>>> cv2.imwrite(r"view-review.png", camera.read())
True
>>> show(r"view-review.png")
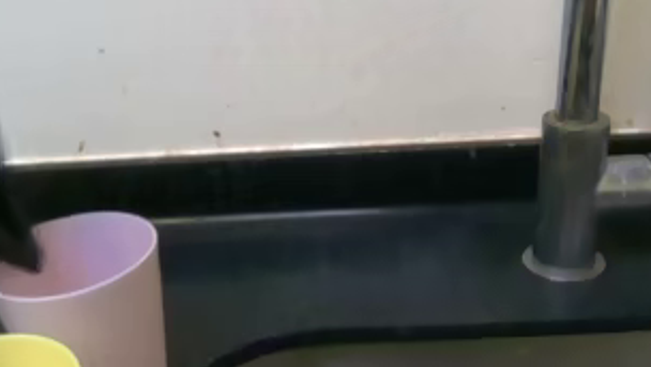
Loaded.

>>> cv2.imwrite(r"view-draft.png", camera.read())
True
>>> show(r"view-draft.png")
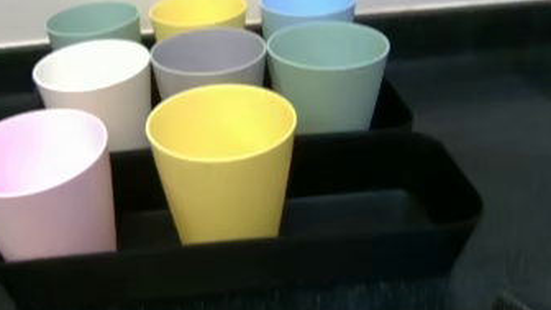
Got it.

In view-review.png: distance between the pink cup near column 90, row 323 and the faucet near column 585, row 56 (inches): 10.8
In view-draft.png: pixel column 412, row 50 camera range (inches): 22.9
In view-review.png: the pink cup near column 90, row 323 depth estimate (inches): 11.9
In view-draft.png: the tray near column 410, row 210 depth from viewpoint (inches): 14.6
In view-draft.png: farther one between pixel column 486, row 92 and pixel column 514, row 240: pixel column 486, row 92
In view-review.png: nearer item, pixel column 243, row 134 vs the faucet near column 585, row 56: faucet near column 585, row 56
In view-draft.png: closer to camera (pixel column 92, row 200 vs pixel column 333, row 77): pixel column 92, row 200
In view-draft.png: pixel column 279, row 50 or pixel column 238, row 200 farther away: pixel column 279, row 50
